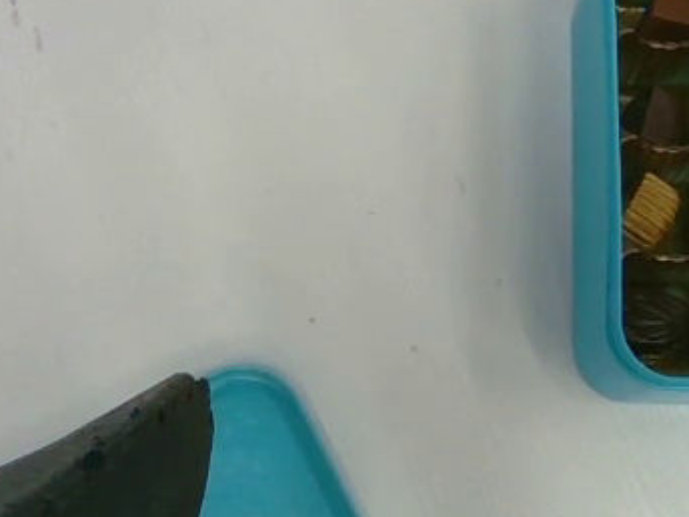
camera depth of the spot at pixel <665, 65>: 32.0cm
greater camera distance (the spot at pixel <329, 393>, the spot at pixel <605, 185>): The spot at pixel <329, 393>
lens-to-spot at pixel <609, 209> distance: 28.6cm
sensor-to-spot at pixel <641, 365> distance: 27.6cm
